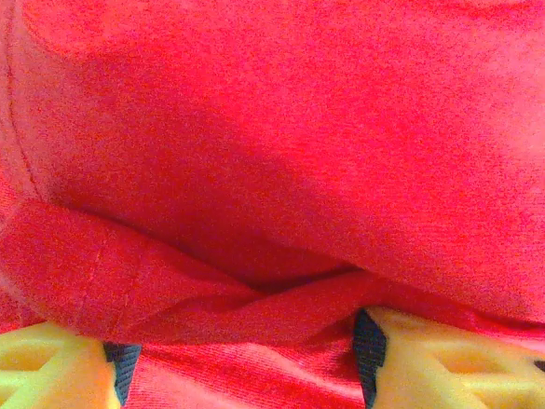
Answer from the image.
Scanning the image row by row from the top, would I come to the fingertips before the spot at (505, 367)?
yes
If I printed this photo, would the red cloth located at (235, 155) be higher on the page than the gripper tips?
yes
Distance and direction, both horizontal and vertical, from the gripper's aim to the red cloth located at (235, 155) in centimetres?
0.2 cm left / 4.7 cm up
